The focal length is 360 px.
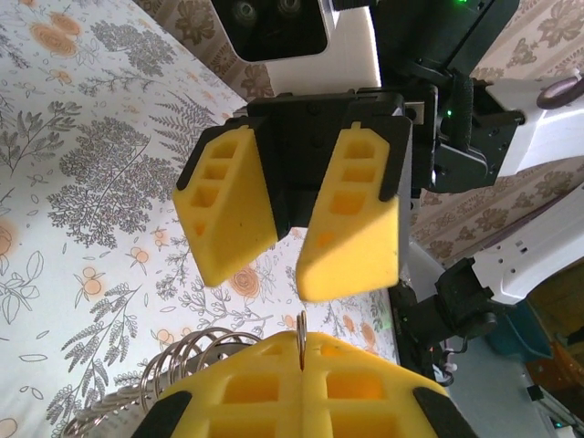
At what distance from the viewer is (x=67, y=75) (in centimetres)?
34.1

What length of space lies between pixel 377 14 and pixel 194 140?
0.960 ft

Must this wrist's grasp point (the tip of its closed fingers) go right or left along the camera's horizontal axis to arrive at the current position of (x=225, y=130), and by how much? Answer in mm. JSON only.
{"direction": "left", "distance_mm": 32}

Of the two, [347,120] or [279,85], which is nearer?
[347,120]

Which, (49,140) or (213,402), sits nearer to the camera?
(213,402)

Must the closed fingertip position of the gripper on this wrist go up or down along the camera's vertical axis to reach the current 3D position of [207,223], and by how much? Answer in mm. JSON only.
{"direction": "up", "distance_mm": 33}

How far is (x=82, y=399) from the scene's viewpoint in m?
0.205

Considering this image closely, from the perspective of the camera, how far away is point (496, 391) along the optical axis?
655mm

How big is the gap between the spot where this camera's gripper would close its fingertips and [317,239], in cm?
3.1

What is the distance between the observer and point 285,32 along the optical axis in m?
0.137

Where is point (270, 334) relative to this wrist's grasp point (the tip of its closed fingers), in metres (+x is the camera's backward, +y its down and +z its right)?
(-0.245, 0.075, -0.025)

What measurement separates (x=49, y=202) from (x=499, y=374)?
82.2 centimetres

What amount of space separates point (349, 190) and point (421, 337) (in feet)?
1.533

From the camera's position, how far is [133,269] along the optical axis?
10.80 inches

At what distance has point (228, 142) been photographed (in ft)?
0.477

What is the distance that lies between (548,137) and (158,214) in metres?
0.321

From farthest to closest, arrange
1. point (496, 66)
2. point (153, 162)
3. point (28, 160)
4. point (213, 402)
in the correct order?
point (496, 66) → point (153, 162) → point (28, 160) → point (213, 402)

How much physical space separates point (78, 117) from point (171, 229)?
132 millimetres

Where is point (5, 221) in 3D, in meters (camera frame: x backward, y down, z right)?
(-0.229, 0.001, -0.188)

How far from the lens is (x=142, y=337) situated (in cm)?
25.0

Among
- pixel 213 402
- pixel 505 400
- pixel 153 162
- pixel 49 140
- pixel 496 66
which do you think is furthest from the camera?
pixel 505 400

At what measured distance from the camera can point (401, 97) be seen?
0.142m

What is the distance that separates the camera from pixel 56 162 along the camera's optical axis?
0.913 feet

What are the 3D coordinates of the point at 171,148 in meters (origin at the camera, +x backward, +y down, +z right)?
(-0.390, -0.078, -0.136)

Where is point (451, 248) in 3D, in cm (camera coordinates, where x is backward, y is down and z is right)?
(-84.9, 7.0, 37.4)

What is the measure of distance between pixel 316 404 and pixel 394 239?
0.062 metres

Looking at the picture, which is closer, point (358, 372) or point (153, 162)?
point (358, 372)
